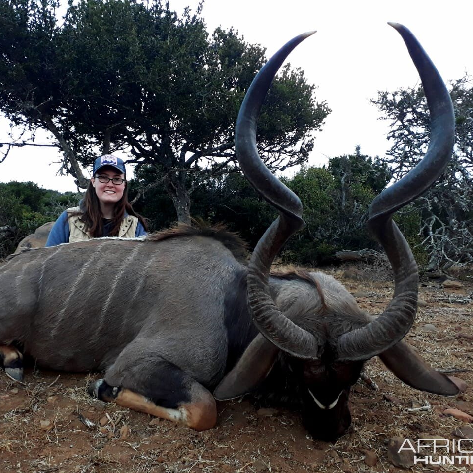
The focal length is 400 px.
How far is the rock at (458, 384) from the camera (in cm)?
305.7
